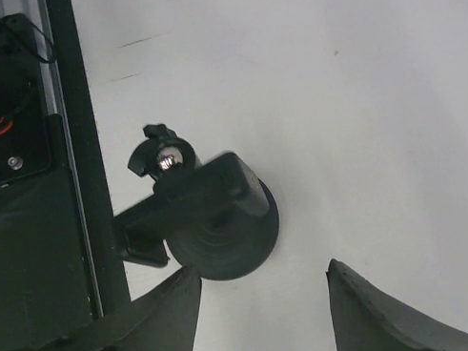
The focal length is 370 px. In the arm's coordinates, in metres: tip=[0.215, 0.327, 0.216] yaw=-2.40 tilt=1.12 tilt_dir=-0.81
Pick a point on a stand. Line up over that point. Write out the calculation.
Stand: at (218, 229)
Going straight down, the gripper lands at: (277, 298)
Error right in the picture ≈ -0.051 m
Error up in the picture ≈ 0.061 m
Picture right, in the arm's axes = (cos(yaw), sin(yaw)) = (cos(-2.40), sin(-2.40)) = (-0.737, -0.675)
Picture up, in the arm's axes = (-sin(yaw), cos(yaw)) = (0.675, -0.737)
Move = error right * picture right + error up * picture up = -0.051 * (-0.737, -0.675) + 0.061 * (0.675, -0.737) = (0.079, -0.011) m
New position = tip + move = (0.215, 0.327) + (0.079, -0.011) = (0.294, 0.316) m
Distance to move = sqrt(0.079^2 + (-0.011)^2) = 0.080 m
Lined up to begin with (within 0.02 m)? 0.080 >= 0.02, so no
